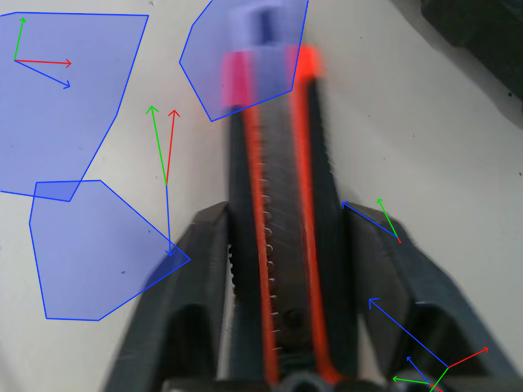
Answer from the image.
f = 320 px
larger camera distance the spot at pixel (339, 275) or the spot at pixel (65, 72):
The spot at pixel (65, 72).
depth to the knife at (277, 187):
8.8 centimetres.
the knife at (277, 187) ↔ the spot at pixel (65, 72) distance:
8.3 centimetres.
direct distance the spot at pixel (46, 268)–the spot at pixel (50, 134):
4.4 centimetres.
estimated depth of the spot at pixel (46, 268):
10.3 centimetres.
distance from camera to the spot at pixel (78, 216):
10.4 centimetres.
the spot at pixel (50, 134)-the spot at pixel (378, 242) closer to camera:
The spot at pixel (378, 242).
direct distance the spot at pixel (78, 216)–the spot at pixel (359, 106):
9.6 centimetres.
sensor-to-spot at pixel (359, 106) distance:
9.7 centimetres.
